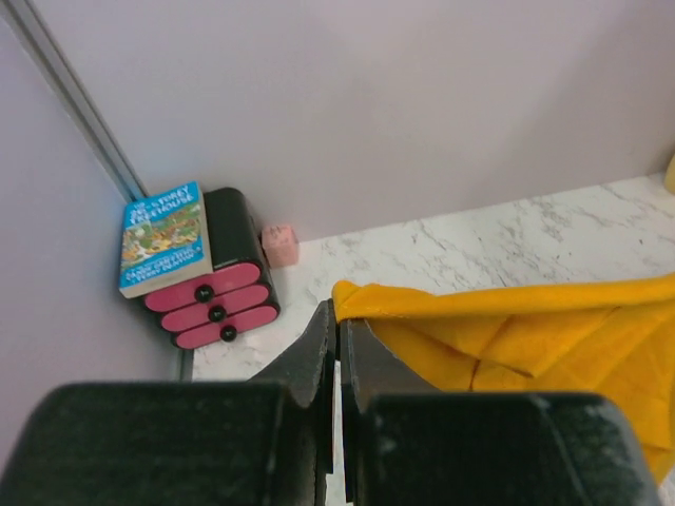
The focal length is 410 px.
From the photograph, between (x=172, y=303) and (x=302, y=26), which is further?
(x=172, y=303)

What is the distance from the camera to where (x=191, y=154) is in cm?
70.5

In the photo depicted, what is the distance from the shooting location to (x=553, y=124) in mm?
781

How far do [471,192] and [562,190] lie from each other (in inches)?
8.61

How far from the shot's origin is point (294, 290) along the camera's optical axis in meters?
0.817

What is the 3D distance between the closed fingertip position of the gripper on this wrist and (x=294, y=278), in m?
0.694

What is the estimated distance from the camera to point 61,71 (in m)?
0.561

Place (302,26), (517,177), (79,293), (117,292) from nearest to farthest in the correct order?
(79,293)
(302,26)
(117,292)
(517,177)

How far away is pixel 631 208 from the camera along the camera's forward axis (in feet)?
2.821

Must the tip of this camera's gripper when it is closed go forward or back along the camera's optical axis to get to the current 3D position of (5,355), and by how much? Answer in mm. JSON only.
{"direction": "forward", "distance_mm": 255}

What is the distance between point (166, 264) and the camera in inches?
23.80

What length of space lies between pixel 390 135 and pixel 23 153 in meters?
0.538

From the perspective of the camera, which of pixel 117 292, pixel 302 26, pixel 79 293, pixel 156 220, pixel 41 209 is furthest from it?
pixel 156 220

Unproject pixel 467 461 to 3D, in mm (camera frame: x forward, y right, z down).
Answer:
(30, 9, 15)

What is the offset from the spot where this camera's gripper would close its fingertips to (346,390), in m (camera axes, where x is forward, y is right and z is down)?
(-0.076, 0.002, 0.006)

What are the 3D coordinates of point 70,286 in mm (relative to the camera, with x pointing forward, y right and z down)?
(522, -348, 40)

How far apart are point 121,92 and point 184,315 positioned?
0.354 m

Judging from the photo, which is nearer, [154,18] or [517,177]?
[154,18]

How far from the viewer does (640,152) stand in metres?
0.868

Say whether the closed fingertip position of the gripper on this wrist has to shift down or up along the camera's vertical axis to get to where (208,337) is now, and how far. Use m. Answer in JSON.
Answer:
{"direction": "down", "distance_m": 0.129}

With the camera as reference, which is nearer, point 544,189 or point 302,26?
point 302,26

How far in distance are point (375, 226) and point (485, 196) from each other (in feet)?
0.803

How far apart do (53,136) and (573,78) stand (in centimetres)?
82.0

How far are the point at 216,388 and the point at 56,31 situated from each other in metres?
0.695

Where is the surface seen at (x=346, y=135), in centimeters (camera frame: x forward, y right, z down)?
(72.7, 0.5, -21.0)

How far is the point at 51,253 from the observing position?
49.7 centimetres

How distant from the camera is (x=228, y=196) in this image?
2.434 ft
